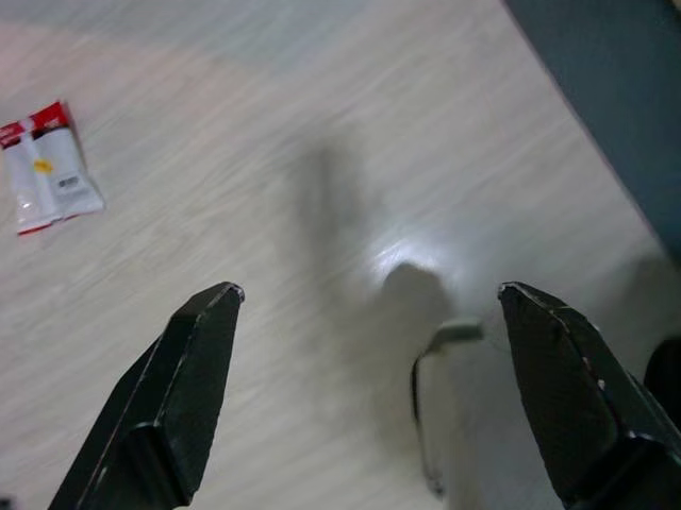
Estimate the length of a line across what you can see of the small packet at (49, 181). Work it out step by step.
Physical size ≈ 14.8 cm
Edges: (29, 117), (61, 219)
Size in the image = √((61 - 29)² + (219 - 117)²) = 107 px
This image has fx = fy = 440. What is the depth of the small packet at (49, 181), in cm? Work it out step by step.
Distance = focal length · physical size / size in the image = 440 · 14.8 / 107 = 60.9 cm
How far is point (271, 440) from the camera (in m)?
0.57
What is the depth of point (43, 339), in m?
0.59
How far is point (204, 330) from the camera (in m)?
0.09
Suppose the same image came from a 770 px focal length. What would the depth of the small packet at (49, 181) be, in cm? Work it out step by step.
Distance = focal length · physical size / size in the image = 770 · 14.8 / 107 = 106.5 cm
